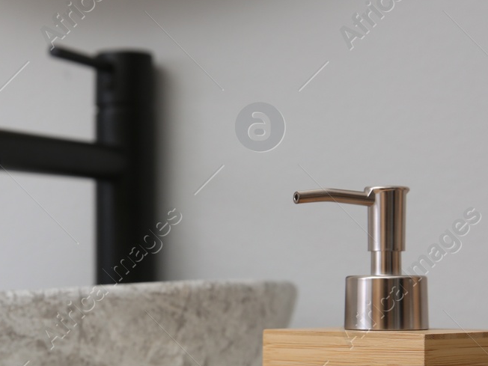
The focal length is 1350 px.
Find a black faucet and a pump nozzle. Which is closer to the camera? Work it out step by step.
Black faucet: pixel (96, 159), depth ≈ 84.9 cm
Pump nozzle: pixel (386, 263), depth ≈ 60.6 cm
Compare the depths: 60.6 < 84.9
Answer: pump nozzle
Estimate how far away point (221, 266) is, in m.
0.91
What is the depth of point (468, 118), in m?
0.81
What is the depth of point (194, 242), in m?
0.92
